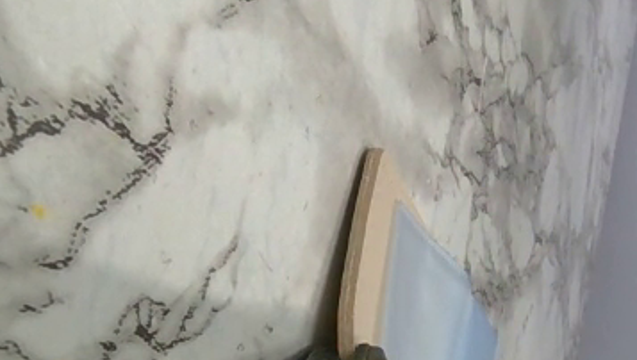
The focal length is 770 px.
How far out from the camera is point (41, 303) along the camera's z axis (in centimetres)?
8.1

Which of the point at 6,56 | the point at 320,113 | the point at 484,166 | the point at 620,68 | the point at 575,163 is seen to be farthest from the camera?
the point at 620,68

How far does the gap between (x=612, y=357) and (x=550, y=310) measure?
1.013ft

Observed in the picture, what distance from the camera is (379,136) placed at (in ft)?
0.54

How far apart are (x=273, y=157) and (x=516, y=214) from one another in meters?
0.22

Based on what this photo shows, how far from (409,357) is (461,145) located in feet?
0.22

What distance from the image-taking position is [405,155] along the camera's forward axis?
0.18 meters

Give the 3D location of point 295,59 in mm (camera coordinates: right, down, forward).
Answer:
(-3, -19, 125)

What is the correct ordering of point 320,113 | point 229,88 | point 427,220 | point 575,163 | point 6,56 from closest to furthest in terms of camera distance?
point 6,56
point 229,88
point 320,113
point 427,220
point 575,163

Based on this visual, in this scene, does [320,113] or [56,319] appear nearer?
[56,319]

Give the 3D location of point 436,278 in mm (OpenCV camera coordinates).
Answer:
(32, 26, 202)

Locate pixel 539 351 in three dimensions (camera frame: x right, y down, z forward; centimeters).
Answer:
(14.0, 10.8, 46.8)

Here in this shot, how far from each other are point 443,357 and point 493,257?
8.2cm

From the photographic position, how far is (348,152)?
0.15m

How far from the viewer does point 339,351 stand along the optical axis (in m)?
0.14

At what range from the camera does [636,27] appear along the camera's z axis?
0.81 meters

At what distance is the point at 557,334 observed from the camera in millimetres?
537

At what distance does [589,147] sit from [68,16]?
0.52 metres

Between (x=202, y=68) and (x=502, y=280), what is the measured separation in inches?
9.29

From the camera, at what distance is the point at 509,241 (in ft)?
1.04

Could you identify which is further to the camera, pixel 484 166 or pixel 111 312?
pixel 484 166

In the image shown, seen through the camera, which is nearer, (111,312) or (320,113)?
(111,312)

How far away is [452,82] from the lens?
207 millimetres
